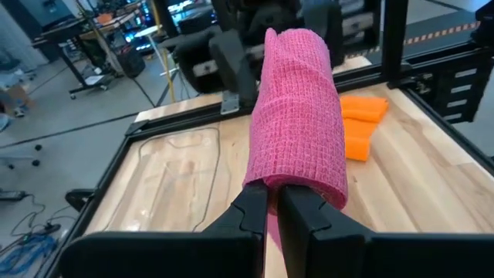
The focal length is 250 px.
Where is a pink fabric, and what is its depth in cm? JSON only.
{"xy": [297, 135], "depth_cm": 9.8}
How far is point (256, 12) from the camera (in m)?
0.232
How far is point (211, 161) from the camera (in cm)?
57.8
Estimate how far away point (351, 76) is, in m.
0.675
